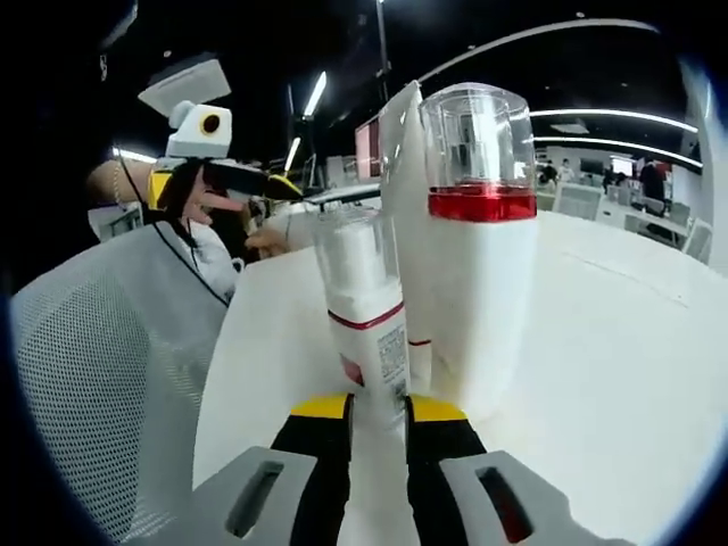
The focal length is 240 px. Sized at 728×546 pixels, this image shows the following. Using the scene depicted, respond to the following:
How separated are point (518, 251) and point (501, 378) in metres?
0.06

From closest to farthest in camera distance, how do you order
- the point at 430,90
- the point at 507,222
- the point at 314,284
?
1. the point at 507,222
2. the point at 314,284
3. the point at 430,90

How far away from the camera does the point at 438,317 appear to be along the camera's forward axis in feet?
0.34

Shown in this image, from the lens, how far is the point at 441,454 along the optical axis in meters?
0.06

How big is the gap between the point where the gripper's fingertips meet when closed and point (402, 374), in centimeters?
1.2

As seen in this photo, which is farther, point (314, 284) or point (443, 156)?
point (314, 284)

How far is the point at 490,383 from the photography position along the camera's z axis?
94mm

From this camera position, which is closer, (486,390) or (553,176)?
(486,390)

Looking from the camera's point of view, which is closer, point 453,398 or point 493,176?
point 493,176

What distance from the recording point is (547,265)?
32.2 cm

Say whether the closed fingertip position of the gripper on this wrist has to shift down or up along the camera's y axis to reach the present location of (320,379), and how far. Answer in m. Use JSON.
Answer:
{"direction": "down", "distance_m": 0.021}

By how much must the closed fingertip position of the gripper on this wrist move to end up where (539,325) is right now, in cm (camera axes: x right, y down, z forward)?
(14.8, -1.3, 6.6)

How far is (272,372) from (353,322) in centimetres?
13.1

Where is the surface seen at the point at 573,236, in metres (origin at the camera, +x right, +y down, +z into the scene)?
(0.524, -0.124, 0.473)

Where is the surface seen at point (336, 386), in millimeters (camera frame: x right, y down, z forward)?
(-32, 78, 166)

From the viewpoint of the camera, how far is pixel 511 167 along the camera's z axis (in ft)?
0.22

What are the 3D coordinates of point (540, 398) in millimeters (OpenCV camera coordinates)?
(111, 80, 121)

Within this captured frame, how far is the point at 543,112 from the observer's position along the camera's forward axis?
9.747 ft

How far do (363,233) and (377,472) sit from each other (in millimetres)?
122

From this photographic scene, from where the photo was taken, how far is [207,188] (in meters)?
0.22

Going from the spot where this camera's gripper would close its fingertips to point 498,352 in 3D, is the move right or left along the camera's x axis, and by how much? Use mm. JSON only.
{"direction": "right", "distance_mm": 38}

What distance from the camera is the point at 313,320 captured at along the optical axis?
26.0 cm

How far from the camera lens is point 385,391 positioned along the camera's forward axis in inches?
4.56

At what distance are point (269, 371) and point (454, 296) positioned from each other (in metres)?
0.17

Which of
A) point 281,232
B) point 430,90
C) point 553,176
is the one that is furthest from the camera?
point 553,176

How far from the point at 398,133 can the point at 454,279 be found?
8.1 cm

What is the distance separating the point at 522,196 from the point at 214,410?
9.25 inches
